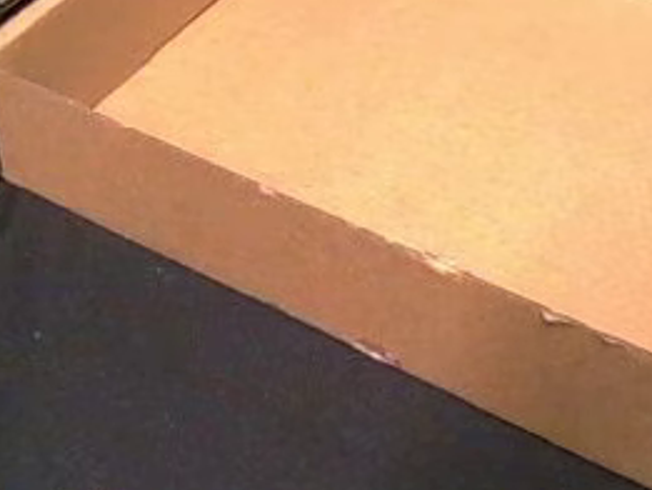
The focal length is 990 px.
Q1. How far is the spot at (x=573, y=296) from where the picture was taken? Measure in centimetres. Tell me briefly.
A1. From the viewpoint of this photo, the spot at (x=573, y=296) is 25.2 cm away.

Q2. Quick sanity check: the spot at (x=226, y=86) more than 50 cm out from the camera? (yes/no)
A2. no

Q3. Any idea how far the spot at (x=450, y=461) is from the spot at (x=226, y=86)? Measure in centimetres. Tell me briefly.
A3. The real-world distance between the spot at (x=450, y=461) and the spot at (x=226, y=86) is approximately 14.3 cm.

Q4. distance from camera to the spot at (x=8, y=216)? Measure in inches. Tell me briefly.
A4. From the lens, the spot at (x=8, y=216) is about 10.3 in away.

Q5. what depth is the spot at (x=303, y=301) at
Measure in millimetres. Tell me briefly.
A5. The z-distance from the camera to the spot at (x=303, y=301) is 236 mm.

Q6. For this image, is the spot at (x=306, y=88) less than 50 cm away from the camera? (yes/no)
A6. yes

